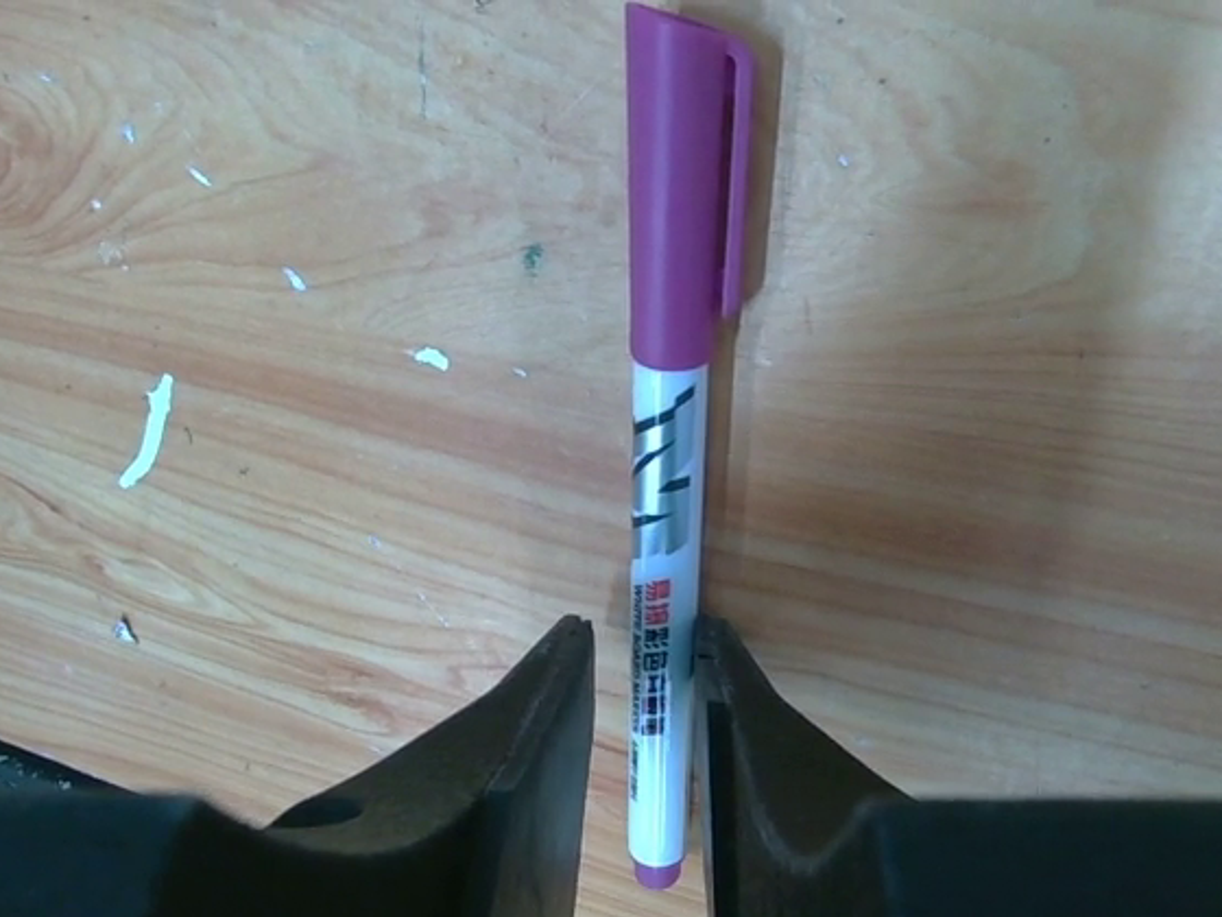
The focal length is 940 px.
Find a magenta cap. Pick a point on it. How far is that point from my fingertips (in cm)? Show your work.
Where the fingertips would meet: at (644, 642), depth ≈ 14.9 cm
Magenta cap: at (688, 60), depth ≈ 10.4 cm
Ahead = object depth − fingertip depth = 10.4 − 14.9 = -4.5 cm
Right of the fingertips ≈ 0.7 cm
Down from the fingertips ≈ -7.1 cm
Straight-line distance = √(ahead² + right² + down²) = √((-4.5)² + 0.7² + (-7.1)²) = 8.4 cm
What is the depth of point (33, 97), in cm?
15.1
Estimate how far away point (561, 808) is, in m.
0.116
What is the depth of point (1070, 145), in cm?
10.2
